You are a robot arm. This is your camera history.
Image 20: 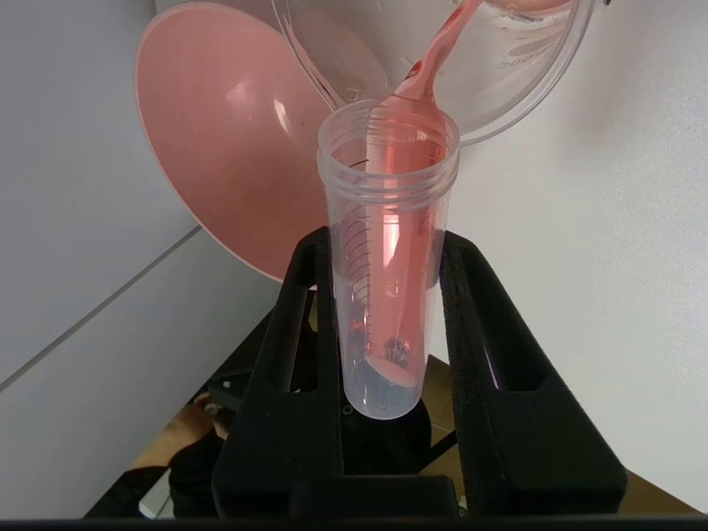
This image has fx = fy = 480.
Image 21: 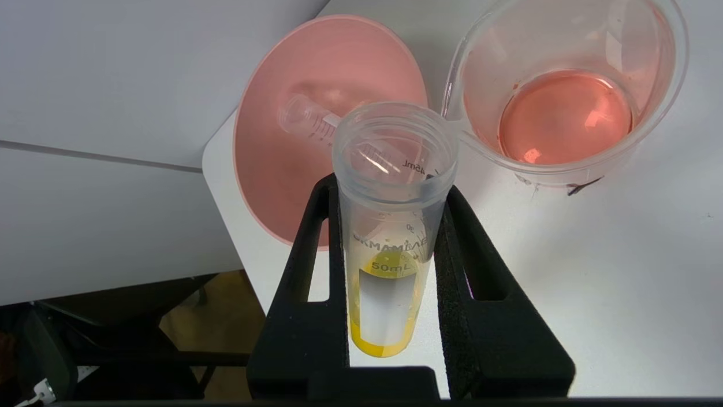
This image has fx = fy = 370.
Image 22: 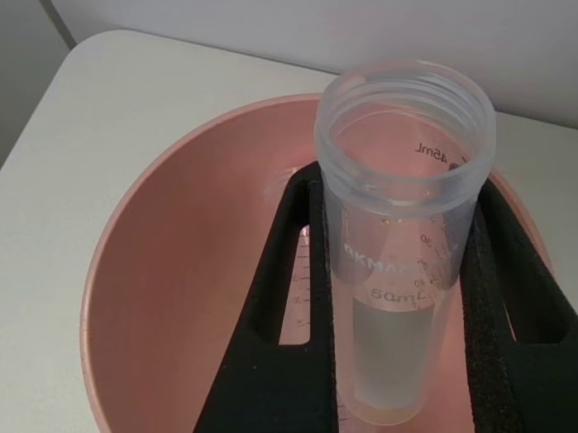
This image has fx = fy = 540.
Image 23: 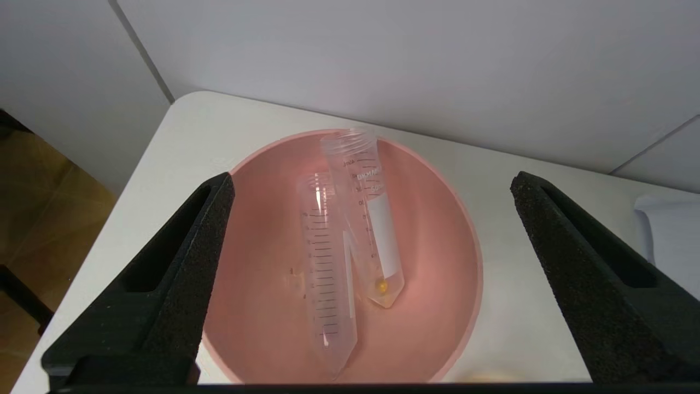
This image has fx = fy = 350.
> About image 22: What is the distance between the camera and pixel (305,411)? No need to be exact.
Approximately 7 cm
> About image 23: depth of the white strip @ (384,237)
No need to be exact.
Approximately 23 cm
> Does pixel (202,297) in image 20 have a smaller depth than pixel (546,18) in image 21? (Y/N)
N
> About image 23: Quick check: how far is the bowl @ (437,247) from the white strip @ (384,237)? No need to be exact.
Approximately 3 cm
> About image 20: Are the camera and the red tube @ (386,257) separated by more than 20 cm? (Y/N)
N
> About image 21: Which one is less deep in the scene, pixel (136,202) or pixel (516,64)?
Pixel (516,64)
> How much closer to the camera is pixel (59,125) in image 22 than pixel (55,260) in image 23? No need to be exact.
70 cm
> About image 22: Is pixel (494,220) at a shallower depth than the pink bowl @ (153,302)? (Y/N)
Y
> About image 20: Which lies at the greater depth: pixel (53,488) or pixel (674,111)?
Pixel (53,488)
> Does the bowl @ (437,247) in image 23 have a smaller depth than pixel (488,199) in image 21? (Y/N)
Y
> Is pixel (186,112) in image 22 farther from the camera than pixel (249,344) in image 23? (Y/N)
Y
